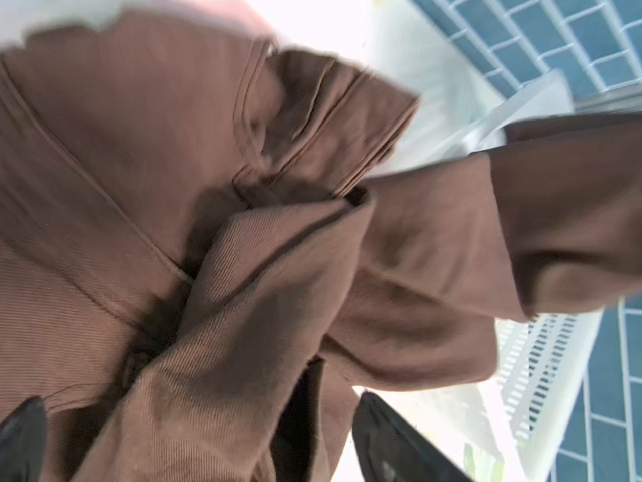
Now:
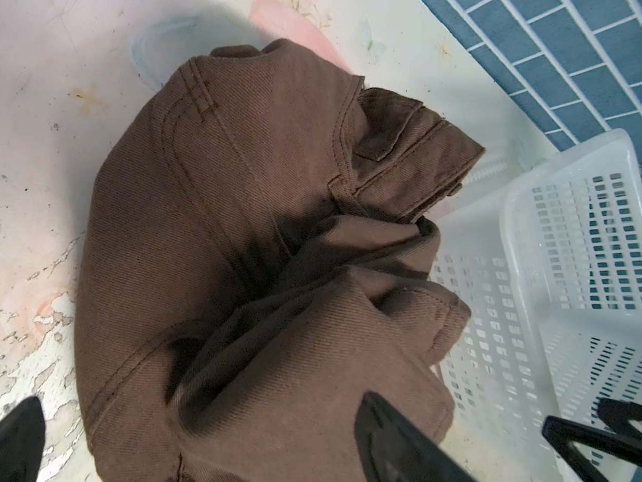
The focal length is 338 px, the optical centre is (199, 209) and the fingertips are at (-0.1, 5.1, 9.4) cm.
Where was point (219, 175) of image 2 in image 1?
[61, 201]
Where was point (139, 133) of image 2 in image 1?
out of view
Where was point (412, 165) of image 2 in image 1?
[334, 135]
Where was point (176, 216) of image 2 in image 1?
[15, 265]
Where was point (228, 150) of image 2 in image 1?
[63, 169]
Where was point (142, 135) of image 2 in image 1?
out of view
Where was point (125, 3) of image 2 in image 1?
out of view
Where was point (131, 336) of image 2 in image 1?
out of view
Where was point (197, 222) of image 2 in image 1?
[47, 267]
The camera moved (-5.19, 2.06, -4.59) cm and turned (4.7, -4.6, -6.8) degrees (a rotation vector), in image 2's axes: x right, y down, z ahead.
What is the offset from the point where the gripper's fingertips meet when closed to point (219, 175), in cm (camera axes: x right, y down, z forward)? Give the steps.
Same point in image 1: (61, 201)
Lens distortion: small
Corrected for the turn = (61, 201) rotated by (-4.7, 4.6, 6.8) degrees = (92, 214)
Disparity in x = 92 - 219 = -127 px
Pixels from centre = 92 - 199 = -107 px
Depth = (focal length × move right - pixels from centre × move ahead) / disparity = (338 × (-5.19) - (-107) × (-4.59)) / (-127) = (-1754.22 - 491.13) / (-127) = -2245.35 / (-127) = 17.7 cm
Right of the camera = (x - centre x) × depth / focal length = (219 - 199) × 17.7 / 338 = 1.0 cm
Down from the camera = (y - centre y) × depth / focal length = (175 - 209) × 17.7 / 338 = -1.8 cm
Offset = (right, down, depth) - fingertips = (1.0, -1.8, 17.7) - (-0.1, 5.1, 9.4) = (1.1, -6.9, 8.3) cm
Is that point where the fingertips would close? no
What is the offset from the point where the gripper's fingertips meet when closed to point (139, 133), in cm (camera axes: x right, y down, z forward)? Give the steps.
Same point in image 1: out of view, so can't triangulate
Depth ≈ 18.3 cm
Right of the camera ≈ -3.3 cm
Down from the camera ≈ -3.8 cm
Offset = (right, down, depth) - fingertips = (-3.3, -3.8, 18.3) - (-0.1, 5.1, 9.4) = (-3.2, -8.9, 8.9) cm
Is that point where the fingertips would close? no
